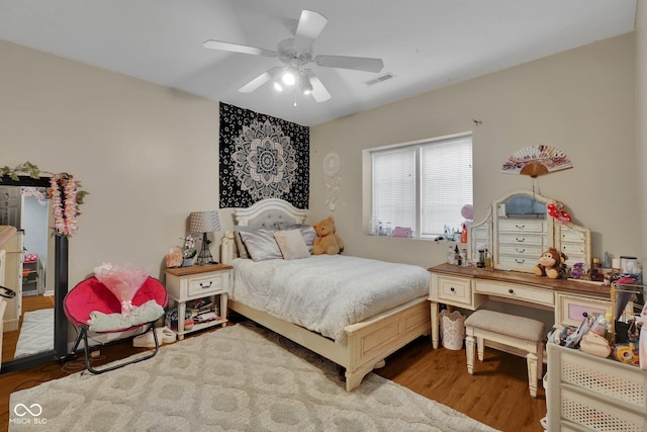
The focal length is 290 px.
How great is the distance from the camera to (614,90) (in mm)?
2234

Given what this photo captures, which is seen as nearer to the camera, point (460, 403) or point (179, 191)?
point (460, 403)

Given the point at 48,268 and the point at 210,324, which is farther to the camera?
the point at 210,324

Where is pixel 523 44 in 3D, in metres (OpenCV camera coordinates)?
(1.62, -1.39, 2.35)

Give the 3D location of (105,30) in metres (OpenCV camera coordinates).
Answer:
(-1.66, -1.41, 2.21)

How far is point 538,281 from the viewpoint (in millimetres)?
2170

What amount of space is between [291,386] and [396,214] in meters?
2.37

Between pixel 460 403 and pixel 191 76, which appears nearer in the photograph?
pixel 460 403

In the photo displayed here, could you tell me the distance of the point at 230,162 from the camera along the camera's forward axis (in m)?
3.75

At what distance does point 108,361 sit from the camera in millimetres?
2498

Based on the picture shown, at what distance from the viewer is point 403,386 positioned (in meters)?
2.13

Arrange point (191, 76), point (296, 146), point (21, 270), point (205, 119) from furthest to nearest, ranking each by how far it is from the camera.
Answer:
point (296, 146)
point (205, 119)
point (191, 76)
point (21, 270)

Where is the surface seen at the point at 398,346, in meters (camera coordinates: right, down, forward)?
(0.64, 1.10, 2.45)

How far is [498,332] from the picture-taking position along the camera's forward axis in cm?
215

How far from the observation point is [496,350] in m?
2.70

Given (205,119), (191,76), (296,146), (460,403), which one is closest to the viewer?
(460,403)

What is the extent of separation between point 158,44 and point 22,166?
1.51m

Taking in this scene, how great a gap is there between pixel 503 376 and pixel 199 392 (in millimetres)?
2299

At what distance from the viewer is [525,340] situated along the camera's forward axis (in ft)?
6.70

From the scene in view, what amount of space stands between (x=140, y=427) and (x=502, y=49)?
3759mm

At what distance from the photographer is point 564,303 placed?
2.01 meters

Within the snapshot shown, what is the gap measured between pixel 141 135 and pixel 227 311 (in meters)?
2.23

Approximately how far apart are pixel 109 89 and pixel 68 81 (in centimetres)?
30
